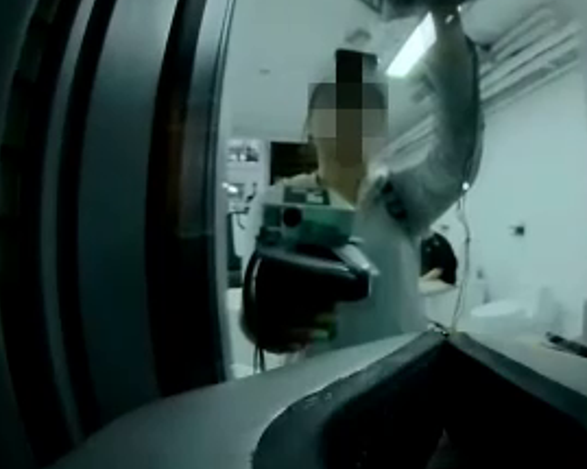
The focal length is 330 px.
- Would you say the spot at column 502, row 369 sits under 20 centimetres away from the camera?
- yes
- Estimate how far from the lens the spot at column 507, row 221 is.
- About 264.7 centimetres.
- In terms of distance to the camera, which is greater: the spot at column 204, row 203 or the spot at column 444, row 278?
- Farther: the spot at column 444, row 278
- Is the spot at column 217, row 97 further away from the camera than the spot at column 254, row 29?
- no
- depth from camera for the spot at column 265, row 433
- Its depth is about 6.6 centimetres.
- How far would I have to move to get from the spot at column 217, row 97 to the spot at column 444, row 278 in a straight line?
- About 309.6 centimetres, straight-line.
